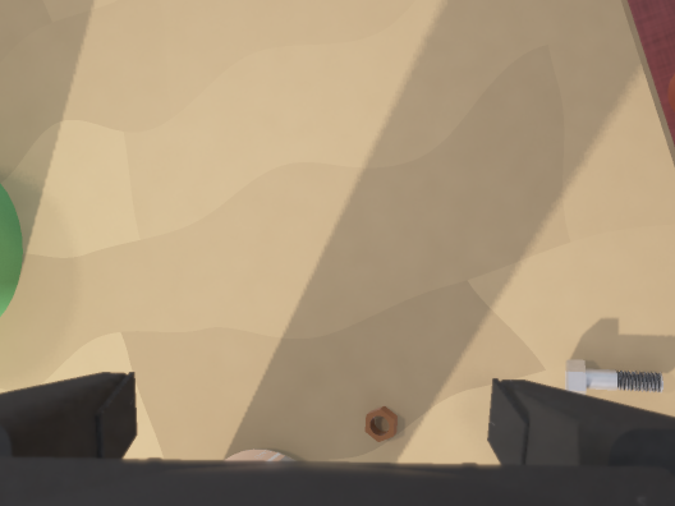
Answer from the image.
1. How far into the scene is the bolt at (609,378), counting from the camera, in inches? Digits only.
6.6
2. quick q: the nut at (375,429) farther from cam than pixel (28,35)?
no
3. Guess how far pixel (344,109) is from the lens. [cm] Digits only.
20.3
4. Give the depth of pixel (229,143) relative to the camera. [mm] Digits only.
218
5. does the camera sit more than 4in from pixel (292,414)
yes
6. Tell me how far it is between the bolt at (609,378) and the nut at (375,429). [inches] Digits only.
2.9
